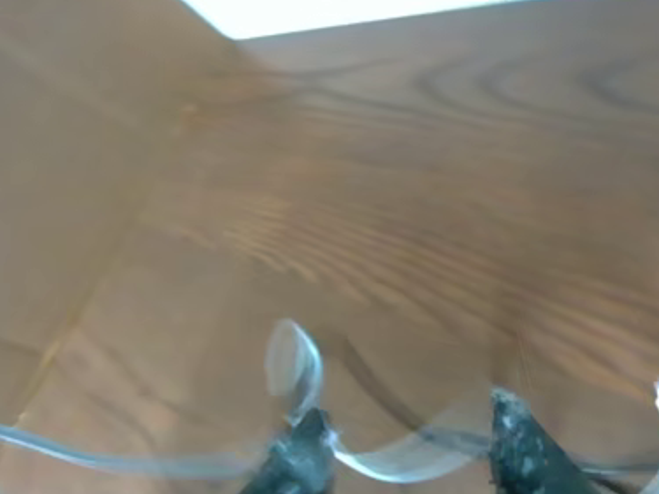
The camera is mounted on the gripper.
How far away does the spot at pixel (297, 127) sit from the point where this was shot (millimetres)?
758
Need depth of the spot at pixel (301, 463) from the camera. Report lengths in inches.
2.9
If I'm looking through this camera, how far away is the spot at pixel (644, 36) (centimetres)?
45.2
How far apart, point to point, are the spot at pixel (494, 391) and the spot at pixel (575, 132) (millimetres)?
225
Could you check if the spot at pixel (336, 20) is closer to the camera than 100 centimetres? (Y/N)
Y
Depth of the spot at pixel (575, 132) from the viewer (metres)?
0.459
